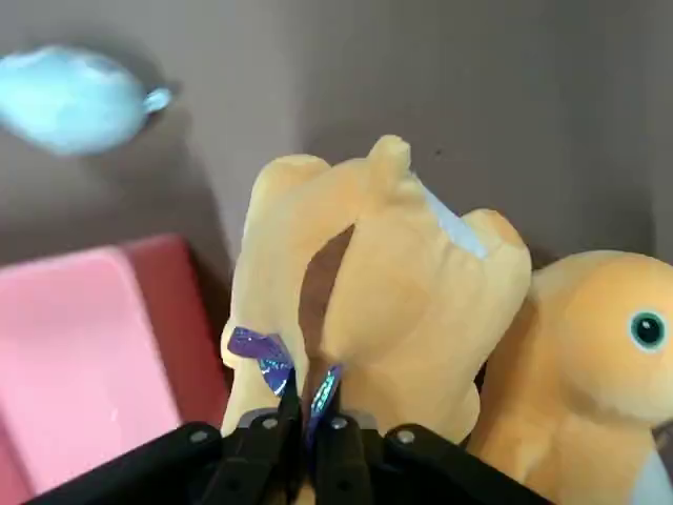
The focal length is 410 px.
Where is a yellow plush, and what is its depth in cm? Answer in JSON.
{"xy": [351, 270], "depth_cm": 13.5}
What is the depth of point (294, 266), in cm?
14.2
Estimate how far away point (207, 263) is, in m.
0.336
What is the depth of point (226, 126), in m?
0.311
